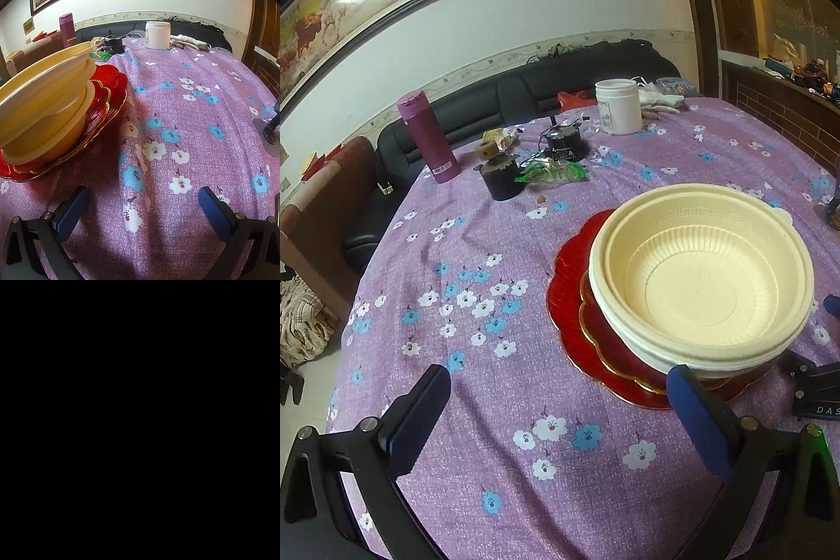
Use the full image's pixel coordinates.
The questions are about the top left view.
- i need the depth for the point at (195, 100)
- 19.2 cm
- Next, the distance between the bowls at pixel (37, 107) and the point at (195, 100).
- 20.4 cm
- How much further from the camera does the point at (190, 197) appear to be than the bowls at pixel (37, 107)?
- 5.0 cm
